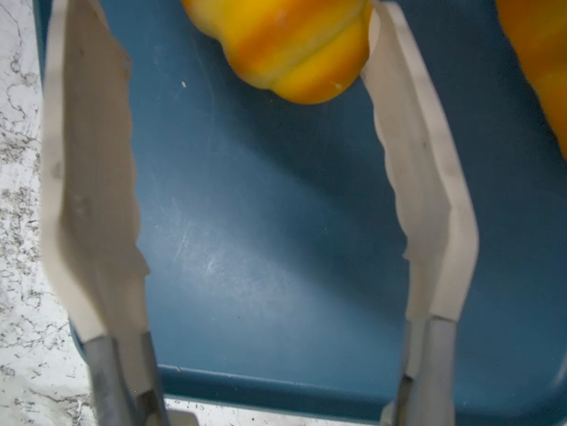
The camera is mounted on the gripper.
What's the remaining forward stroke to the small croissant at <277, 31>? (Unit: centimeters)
5.3 cm.
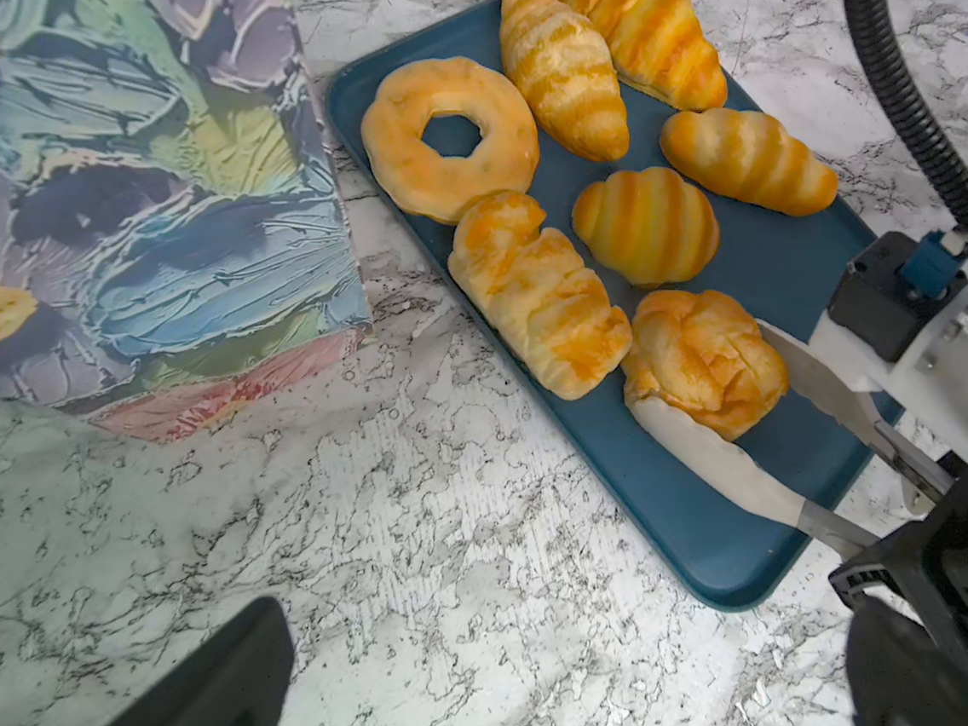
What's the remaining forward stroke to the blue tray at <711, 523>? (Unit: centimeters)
17.1 cm.
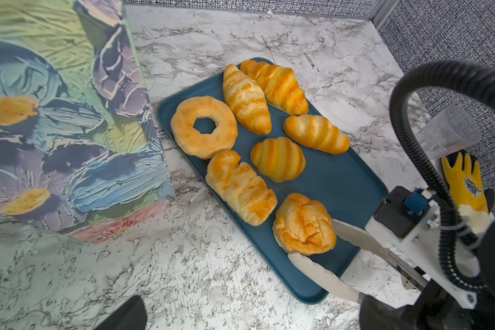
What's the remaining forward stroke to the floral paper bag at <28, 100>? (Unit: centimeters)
5.3 cm.
